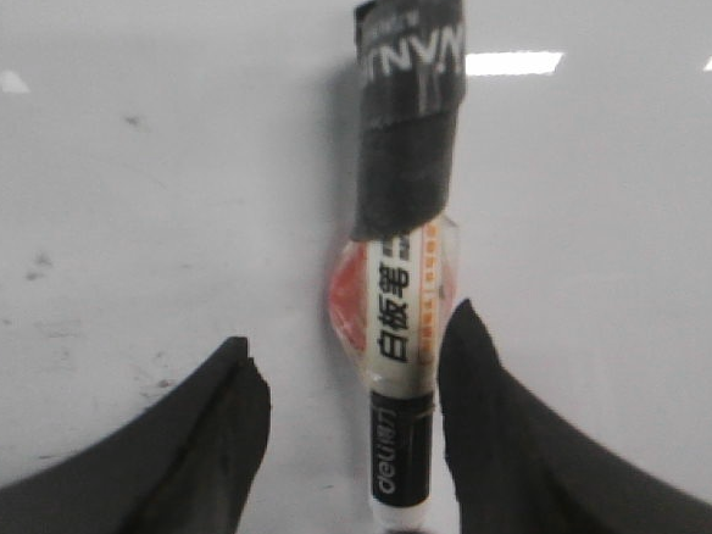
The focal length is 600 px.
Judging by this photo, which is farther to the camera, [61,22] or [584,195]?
[584,195]

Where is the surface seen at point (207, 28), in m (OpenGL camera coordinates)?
(-0.032, 0.052, -0.128)

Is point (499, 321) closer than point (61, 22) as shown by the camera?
No

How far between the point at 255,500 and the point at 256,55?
115 millimetres

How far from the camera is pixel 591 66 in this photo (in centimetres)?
13.8

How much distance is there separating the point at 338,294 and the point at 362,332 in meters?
0.01

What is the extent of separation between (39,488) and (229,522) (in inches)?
1.53

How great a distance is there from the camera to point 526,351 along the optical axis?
15.9 cm

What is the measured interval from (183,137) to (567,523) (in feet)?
0.35

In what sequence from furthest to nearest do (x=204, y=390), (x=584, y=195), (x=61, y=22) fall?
(x=584, y=195) → (x=61, y=22) → (x=204, y=390)

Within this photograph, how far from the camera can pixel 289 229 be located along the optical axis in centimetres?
14.3

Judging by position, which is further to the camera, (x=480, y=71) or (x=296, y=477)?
(x=296, y=477)

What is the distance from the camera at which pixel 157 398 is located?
6.05 inches

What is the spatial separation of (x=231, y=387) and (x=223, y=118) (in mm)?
64

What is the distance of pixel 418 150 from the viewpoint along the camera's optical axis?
0.11 metres

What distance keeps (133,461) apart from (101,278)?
0.254ft

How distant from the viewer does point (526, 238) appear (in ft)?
0.49

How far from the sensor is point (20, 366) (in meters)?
0.15

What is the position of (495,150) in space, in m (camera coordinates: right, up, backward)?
(0.033, 0.028, -0.142)

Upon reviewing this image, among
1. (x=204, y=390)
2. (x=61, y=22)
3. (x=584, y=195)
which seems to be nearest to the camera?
(x=204, y=390)

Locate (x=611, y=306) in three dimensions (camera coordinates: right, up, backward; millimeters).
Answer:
(66, -10, -157)

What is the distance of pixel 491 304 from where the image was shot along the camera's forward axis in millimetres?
154

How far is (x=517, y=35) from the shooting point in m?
0.13
